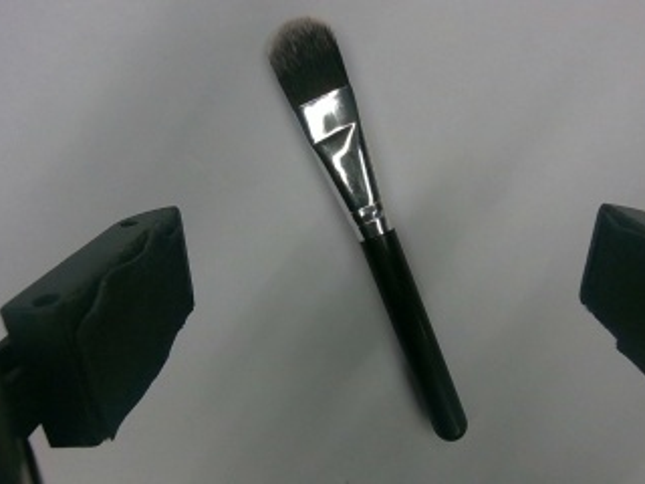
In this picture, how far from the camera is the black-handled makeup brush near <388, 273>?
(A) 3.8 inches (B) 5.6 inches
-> (B) 5.6 inches
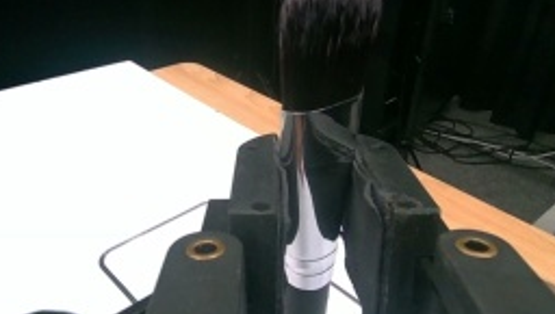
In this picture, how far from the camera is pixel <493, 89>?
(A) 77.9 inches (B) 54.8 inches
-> (A) 77.9 inches
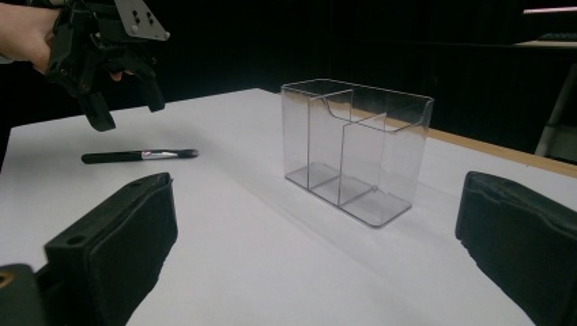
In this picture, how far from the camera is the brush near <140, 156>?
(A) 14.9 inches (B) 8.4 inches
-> (A) 14.9 inches
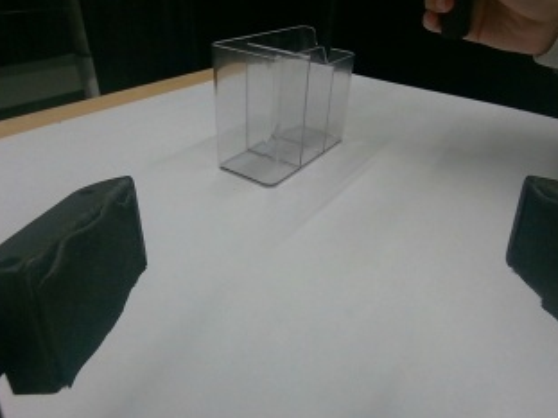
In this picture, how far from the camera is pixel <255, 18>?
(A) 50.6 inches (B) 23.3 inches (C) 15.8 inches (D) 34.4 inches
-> (A) 50.6 inches
